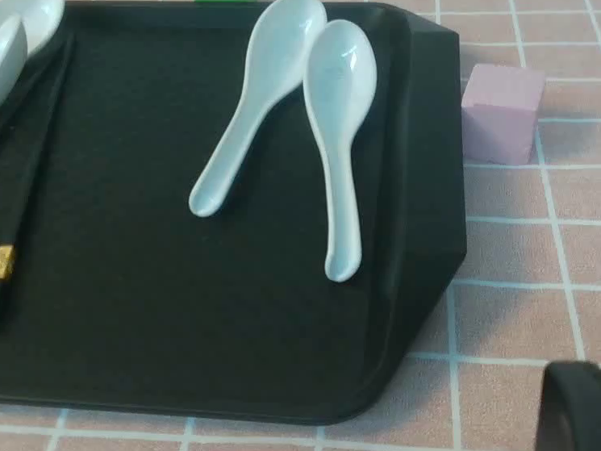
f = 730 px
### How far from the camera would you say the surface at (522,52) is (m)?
0.447

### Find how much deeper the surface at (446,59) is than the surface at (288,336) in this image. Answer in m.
0.085

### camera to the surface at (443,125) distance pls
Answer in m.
0.346

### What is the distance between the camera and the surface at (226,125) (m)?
0.410

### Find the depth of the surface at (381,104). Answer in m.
0.409

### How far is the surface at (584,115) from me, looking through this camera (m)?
0.399

